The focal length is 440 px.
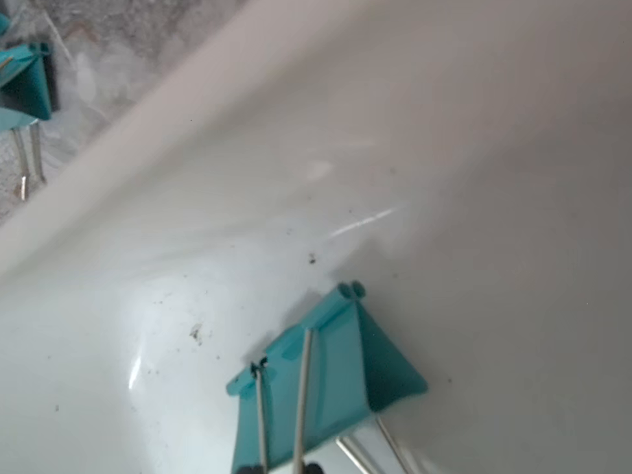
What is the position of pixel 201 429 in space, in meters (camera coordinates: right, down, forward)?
(-0.037, 0.057, 0.136)

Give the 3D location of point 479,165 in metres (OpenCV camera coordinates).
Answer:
(0.031, -0.013, 0.086)

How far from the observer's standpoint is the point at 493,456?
0.094m

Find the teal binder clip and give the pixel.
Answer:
[331,381]

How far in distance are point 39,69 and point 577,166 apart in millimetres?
162

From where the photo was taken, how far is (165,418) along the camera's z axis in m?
0.143

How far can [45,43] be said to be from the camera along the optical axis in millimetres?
148

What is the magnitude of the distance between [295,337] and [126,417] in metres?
0.075

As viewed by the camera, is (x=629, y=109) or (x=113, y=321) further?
(x=113, y=321)

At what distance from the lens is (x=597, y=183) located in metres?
0.078

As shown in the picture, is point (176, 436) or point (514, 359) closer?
point (514, 359)

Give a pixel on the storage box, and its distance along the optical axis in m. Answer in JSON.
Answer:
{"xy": [36, 462], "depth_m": 0.119}

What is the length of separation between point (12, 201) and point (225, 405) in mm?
131

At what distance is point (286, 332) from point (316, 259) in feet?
0.067

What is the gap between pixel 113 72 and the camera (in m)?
0.135

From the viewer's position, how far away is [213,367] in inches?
5.08

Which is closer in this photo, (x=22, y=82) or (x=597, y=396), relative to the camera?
(x=597, y=396)

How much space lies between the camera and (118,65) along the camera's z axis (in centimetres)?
13.3

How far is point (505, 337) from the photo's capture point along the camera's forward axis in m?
0.089
